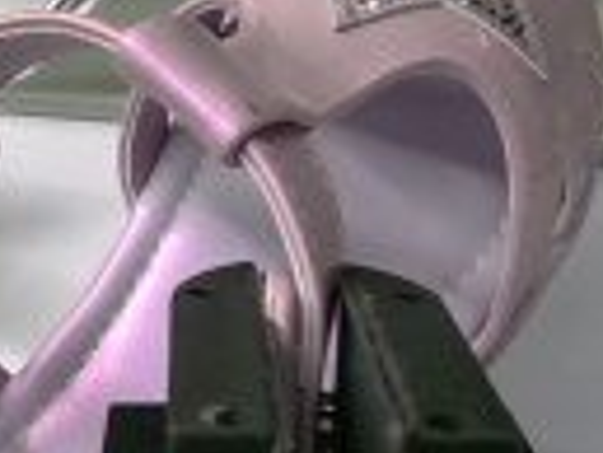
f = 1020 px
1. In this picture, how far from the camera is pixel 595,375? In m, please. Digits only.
0.20
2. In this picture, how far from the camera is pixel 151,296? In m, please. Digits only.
0.16
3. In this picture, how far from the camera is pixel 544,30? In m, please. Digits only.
0.16
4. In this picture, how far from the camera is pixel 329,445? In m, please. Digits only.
0.09
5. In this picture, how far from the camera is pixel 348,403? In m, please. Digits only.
0.09
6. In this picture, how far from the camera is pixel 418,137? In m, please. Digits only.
0.18
